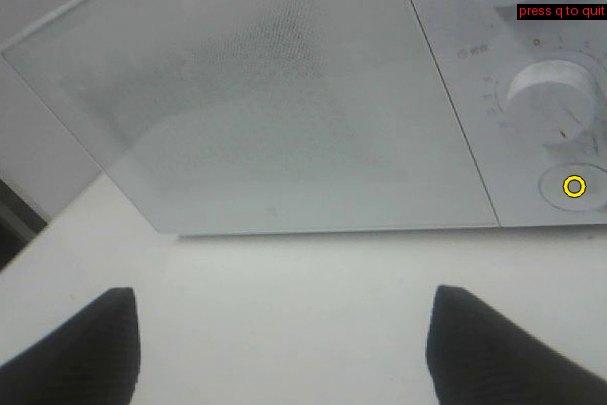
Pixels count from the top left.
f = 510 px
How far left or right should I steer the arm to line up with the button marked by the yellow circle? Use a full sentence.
The lateral move that lines the hand up with the button marked by the yellow circle is 16.1cm right.

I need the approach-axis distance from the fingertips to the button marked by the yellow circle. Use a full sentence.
The remaining forward travel before the fingers are even with the button marked by the yellow circle is 15.5cm.

